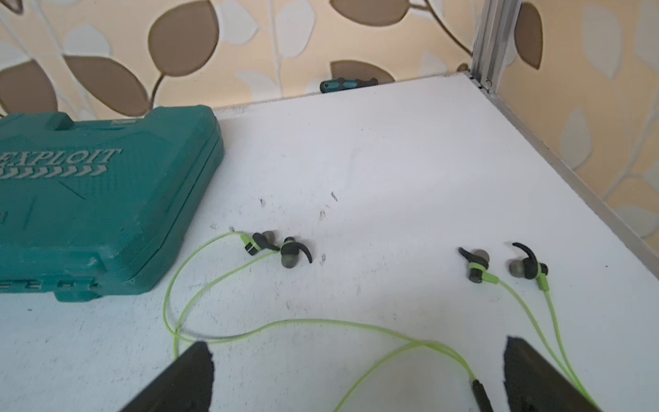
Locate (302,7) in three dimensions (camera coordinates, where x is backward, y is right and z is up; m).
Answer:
(-0.421, -0.036, 0.254)

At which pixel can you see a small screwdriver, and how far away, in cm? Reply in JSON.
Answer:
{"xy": [347, 84], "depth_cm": 47.5}

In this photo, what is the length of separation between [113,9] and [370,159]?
0.352 m

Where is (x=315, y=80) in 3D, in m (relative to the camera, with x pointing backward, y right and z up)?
(-0.492, -0.020, 0.186)

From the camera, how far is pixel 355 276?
0.261 m

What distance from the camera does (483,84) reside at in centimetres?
47.1

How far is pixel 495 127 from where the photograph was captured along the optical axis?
1.196ft

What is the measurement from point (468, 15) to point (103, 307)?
556 mm

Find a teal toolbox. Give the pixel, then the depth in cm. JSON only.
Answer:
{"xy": [37, 205], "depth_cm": 27.7}

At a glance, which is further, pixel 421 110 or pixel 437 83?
pixel 437 83

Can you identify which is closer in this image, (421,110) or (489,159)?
(489,159)

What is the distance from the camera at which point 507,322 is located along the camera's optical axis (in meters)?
0.223

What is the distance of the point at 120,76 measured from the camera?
43.4 centimetres

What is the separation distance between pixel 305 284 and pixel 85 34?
1.314 ft

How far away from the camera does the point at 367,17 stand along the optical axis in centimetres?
44.3

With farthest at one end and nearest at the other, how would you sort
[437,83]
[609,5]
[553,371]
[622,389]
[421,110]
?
[437,83]
[421,110]
[609,5]
[622,389]
[553,371]

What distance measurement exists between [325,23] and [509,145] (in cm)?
29.3

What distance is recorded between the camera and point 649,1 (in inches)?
9.25

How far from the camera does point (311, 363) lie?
223 mm
